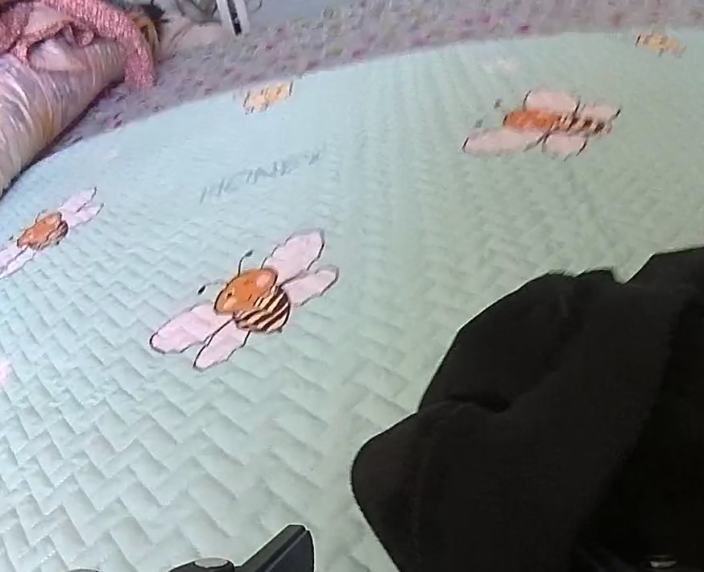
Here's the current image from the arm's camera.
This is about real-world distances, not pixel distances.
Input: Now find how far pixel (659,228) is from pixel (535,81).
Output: 0.361 metres
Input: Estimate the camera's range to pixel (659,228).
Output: 0.360 metres
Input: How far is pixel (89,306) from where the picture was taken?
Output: 0.466 metres
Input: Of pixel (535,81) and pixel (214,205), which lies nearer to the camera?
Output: pixel (214,205)
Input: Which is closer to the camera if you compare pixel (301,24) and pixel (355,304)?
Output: pixel (355,304)
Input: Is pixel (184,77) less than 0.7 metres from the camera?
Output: no
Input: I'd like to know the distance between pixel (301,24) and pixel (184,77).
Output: 0.348 metres
